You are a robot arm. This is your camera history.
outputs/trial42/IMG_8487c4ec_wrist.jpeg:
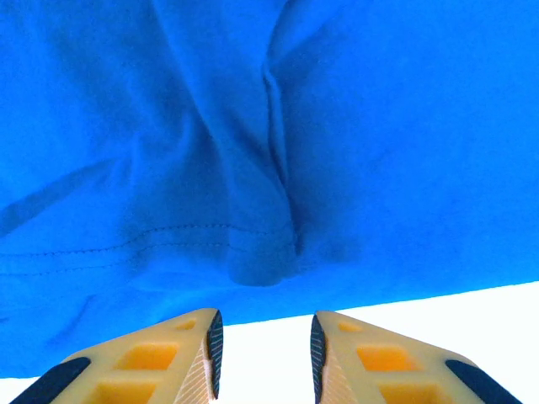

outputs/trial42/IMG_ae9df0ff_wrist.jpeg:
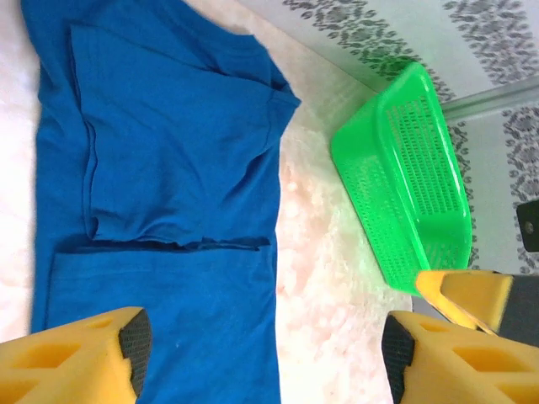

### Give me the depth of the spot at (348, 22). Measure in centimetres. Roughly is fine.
43cm

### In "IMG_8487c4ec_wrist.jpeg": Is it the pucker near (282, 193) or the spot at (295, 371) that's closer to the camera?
the pucker near (282, 193)

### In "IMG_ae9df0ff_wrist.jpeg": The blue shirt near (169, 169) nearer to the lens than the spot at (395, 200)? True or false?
true

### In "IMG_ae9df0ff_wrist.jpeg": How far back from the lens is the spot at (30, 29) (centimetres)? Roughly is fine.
23cm

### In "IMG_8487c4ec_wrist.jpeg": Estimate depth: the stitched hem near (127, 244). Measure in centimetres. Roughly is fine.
11cm

